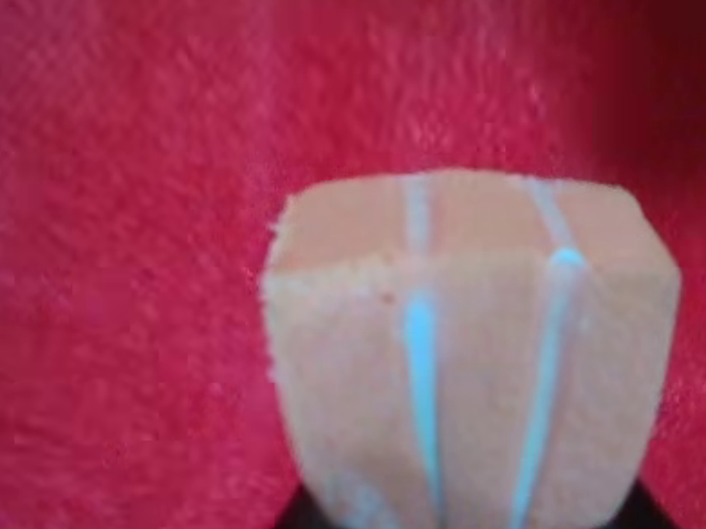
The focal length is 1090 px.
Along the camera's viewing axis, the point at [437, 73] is 19.7 cm out.
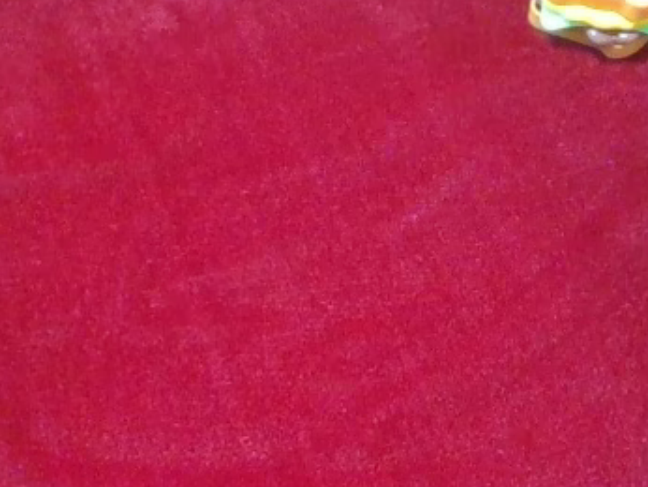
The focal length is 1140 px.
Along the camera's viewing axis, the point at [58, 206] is 44.3 cm out.
